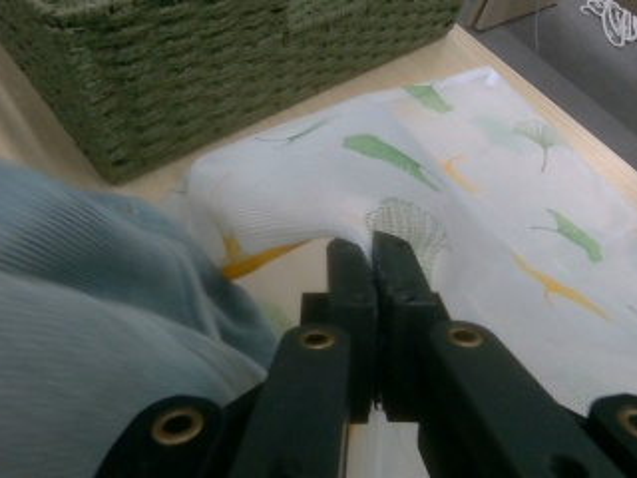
### depth of the surface at x=560, y=46
(in millimetres)
1752 mm.

### What's the camera's distance to the surface at x=34, y=130, in millimetres?
309 mm.

### Is the surface at x=54, y=154 farther from the camera than the surface at x=26, y=28, or is it the other way around?
The surface at x=54, y=154.

### How far are the surface at x=162, y=200 and the surface at x=26, y=28 from each other, in millimetres?
121 mm.

### depth from camera for the surface at x=162, y=200
(in millimetres)
295 mm.

### How far from the camera would you say the surface at x=578, y=285 is, in millimetres?
317 mm.

### What is the distance between the camera and the surface at x=50, y=92, in millimetres?
287 mm.

### I want to know how far the surface at x=34, y=130 is from the surface at x=578, y=285. (in millimetres)
411 mm.

